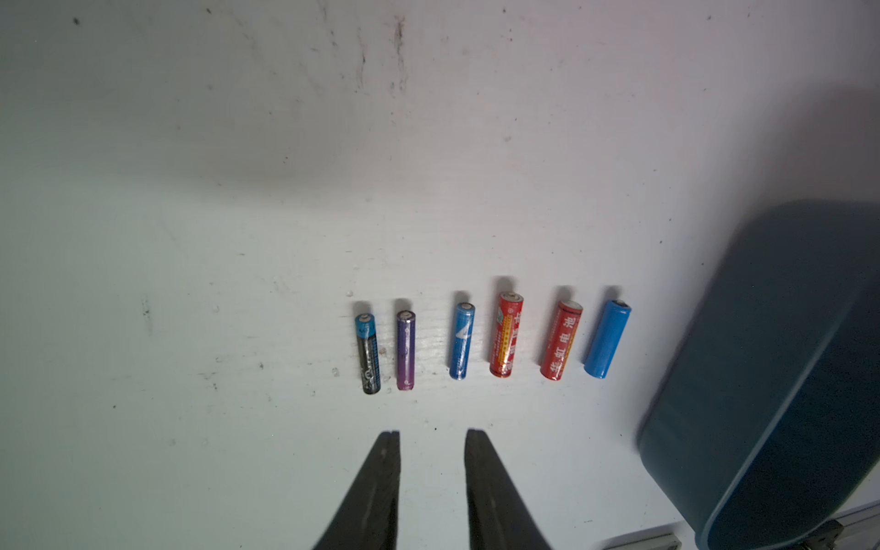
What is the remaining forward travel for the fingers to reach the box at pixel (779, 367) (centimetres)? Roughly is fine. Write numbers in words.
Seven centimetres.
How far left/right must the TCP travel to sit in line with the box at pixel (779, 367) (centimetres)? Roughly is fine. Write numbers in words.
Nineteen centimetres right.
